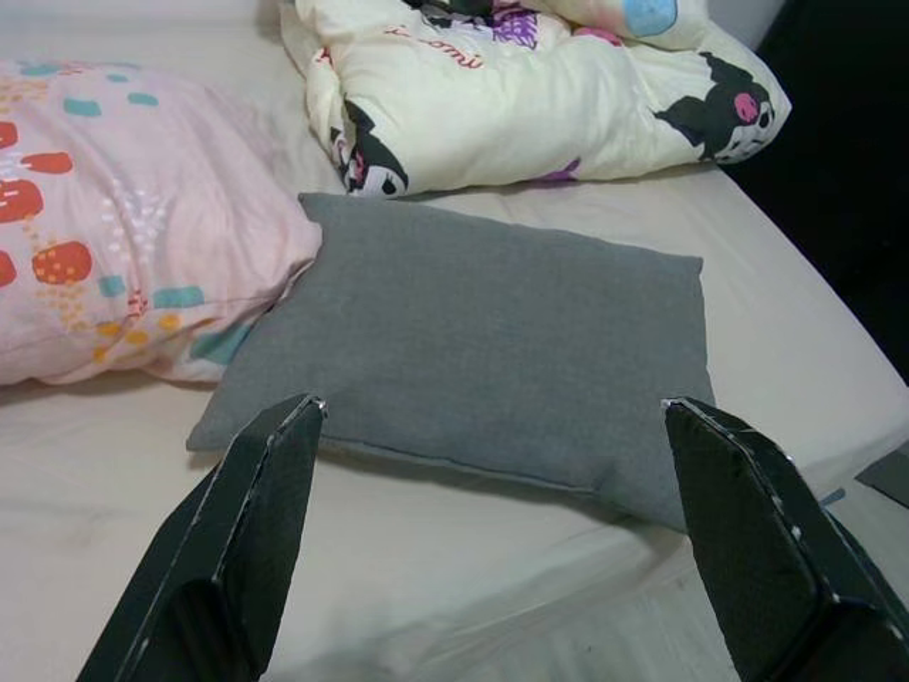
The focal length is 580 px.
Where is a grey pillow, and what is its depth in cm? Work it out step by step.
Position in the image: (475, 344)
Edges: (261, 319), (710, 393)
Size in the image = √((710 - 261)² + (393 - 319)²) = 455 px
True size ≈ 36.0 cm
Depth = focal length × true size / size in the image = 580 × 36.0 / 455 = 45.9 cm
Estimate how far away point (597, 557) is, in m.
0.47
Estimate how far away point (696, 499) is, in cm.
10.0
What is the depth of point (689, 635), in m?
0.89
